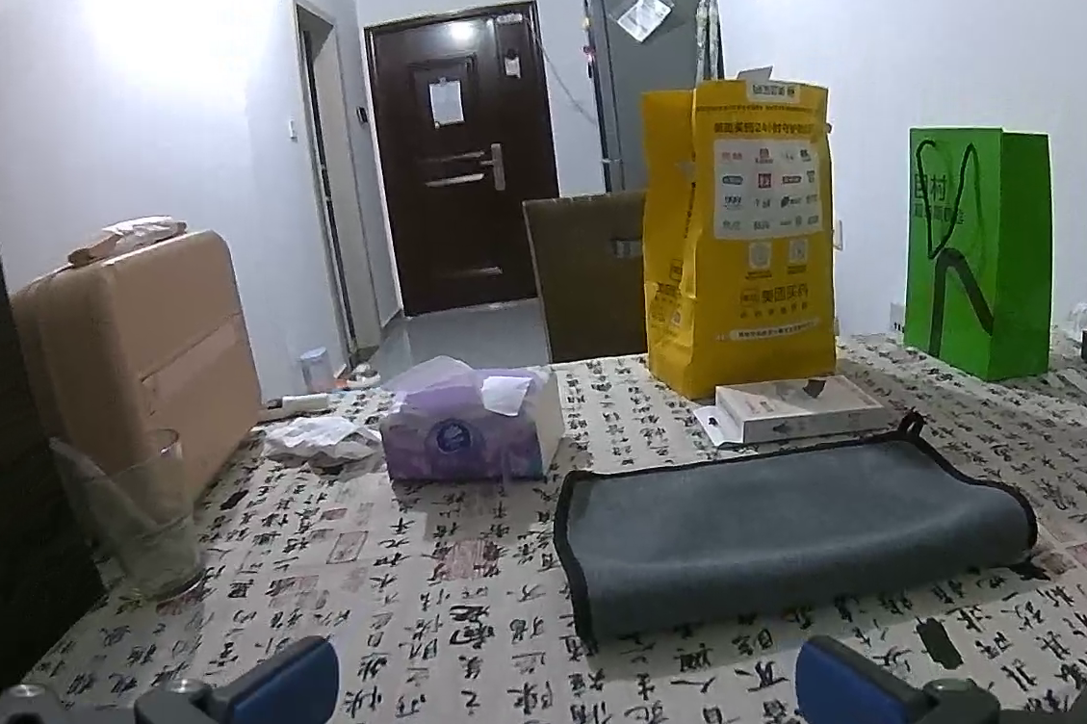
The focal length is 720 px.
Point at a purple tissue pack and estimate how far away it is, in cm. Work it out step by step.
Location: (457, 422)
Edge pixels: (471, 368), (471, 479)
Size in the image = 479 − 368 = 111 px
Actual size ≈ 8.9 cm
Depth = focal length × actual size / size in the image = 720 × 8.9 / 111 = 57.7 cm
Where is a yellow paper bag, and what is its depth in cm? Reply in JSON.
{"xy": [736, 218], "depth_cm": 61.5}
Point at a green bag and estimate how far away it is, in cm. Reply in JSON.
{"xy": [982, 218], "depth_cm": 63.0}
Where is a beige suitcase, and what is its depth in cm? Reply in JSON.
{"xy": [137, 344], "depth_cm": 48.4}
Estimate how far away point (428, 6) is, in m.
4.046
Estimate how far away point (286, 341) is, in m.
2.874
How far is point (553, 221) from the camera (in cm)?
132.8
